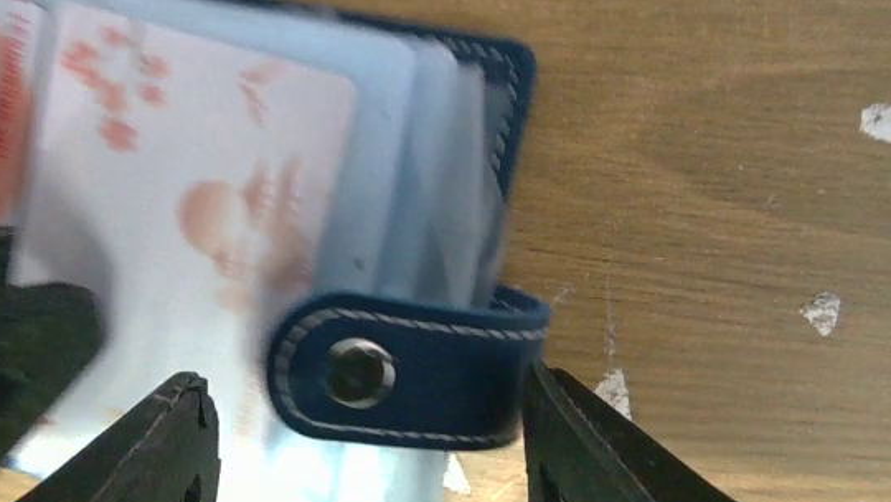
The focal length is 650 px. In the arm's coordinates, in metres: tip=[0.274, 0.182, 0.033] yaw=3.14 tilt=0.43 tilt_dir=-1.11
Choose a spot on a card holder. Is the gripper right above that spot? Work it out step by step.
Card holder: pixel (362, 369)
Where the gripper would land: (370, 407)
Gap right in the image ≈ 0.000 m
Gap up in the image ≈ 0.007 m
Image right, in the arm's axes = (cos(yaw), sin(yaw)) = (cos(3.14), sin(3.14)) = (-1.000, 0.002)
Image up, in the arm's axes = (-sin(yaw), cos(yaw)) = (-0.002, -1.000)
Move = gap right × image right + gap up × image up = 0.000 × (-1.000, 0.002) + 0.007 × (-0.002, -1.000) = (0.000, -0.007) m
Goal = tip + move = (0.274, 0.182) + (0.000, -0.007) = (0.274, 0.175) m
Distance to move = √(0.000² + (-0.007)²) = 0.007 m
Lined up (within 0.02 m)? 0.007 < 0.02, so yes
